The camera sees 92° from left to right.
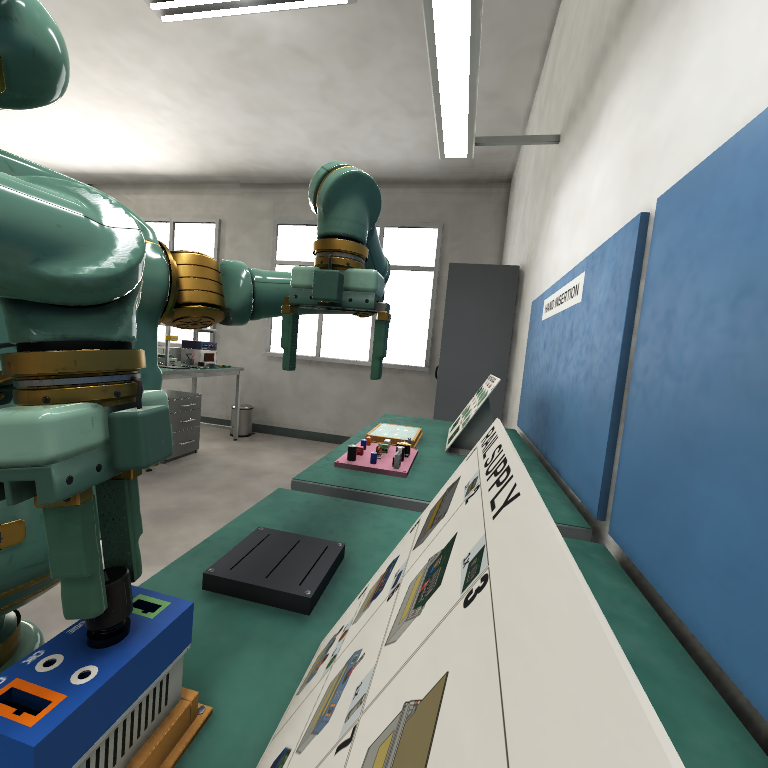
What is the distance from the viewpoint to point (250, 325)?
4708 millimetres

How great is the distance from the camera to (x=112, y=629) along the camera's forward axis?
24.4 centimetres

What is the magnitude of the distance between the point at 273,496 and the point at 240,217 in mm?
4784

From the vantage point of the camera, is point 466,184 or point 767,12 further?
point 466,184

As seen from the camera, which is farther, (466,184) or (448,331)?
(466,184)

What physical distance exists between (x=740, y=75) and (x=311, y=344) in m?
4.281

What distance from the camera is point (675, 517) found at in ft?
1.604

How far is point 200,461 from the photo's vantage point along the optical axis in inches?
136.65

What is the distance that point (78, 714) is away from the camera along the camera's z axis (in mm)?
203

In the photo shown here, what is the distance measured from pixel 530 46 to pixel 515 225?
1.110m

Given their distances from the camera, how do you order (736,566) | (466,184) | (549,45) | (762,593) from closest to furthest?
(762,593) < (736,566) < (549,45) < (466,184)

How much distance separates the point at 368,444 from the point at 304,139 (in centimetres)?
348.0

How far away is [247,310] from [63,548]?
0.436 m

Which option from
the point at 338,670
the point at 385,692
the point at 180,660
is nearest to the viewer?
the point at 385,692

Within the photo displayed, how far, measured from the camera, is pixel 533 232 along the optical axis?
2.064 m

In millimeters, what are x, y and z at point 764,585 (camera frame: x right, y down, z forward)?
(354, 188, 345)

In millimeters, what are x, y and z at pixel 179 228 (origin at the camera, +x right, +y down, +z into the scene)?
(-2660, -2023, 4815)

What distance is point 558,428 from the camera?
3.556ft

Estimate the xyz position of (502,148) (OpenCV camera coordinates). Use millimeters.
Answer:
(1074, -2134, 3355)

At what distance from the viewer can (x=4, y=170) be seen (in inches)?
13.96

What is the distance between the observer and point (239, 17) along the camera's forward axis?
2.239m

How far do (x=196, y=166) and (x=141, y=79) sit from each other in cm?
142.3

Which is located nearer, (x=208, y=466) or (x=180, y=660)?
(x=180, y=660)
